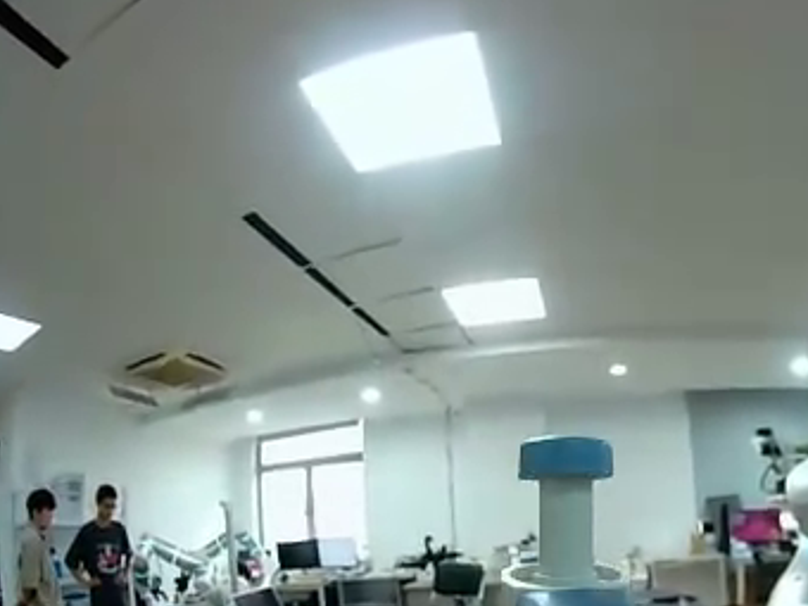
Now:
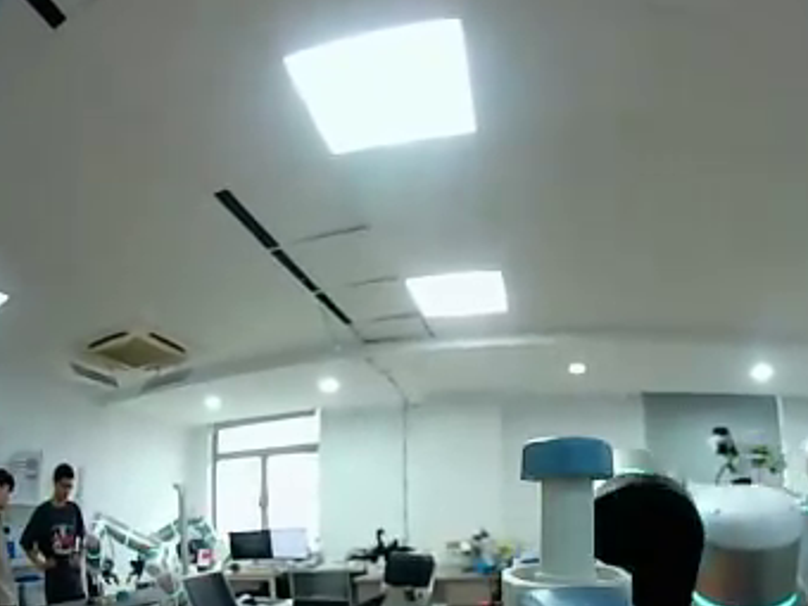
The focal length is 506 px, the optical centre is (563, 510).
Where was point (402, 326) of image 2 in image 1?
[441, 335]
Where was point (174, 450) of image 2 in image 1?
[218, 465]
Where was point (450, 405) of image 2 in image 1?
[492, 410]
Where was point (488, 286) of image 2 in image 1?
[524, 293]
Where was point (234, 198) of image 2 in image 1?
[261, 220]
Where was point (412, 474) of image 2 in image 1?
[458, 480]
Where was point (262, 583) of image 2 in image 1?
[311, 593]
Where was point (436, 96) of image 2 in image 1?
[456, 109]
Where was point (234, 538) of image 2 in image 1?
[281, 548]
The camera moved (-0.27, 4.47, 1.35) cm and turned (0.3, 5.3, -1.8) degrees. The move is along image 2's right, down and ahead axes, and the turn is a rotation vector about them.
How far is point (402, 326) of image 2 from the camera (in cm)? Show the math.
In image 1: (441, 335)
Lens distortion: too large to triangulate
Depth ≈ 351.0 cm
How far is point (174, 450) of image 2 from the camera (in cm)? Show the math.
In image 1: (218, 465)
Lens distortion: too large to triangulate
Depth ≈ 470.5 cm
